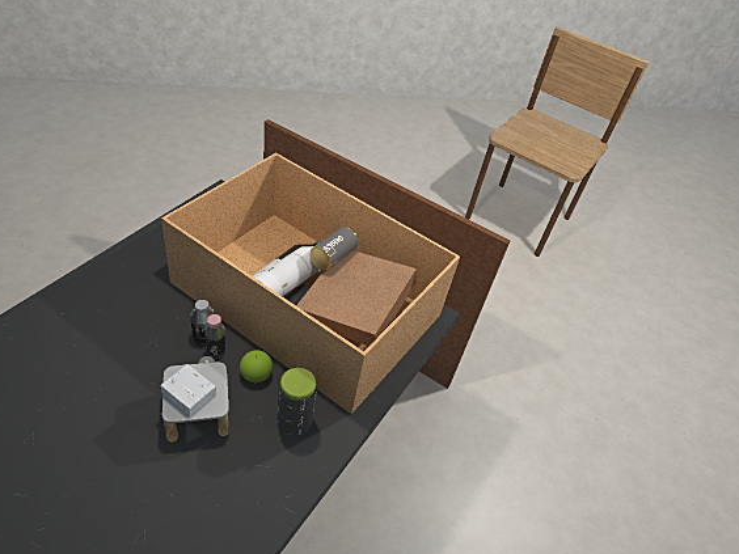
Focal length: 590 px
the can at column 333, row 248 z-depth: 1.42m
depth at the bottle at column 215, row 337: 1.32m
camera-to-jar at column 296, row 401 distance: 1.18m
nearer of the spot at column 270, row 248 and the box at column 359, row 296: the box at column 359, row 296
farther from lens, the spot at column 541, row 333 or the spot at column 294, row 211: the spot at column 541, row 333
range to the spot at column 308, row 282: 1.60m
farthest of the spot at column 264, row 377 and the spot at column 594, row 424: the spot at column 594, row 424
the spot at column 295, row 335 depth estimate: 1.30m
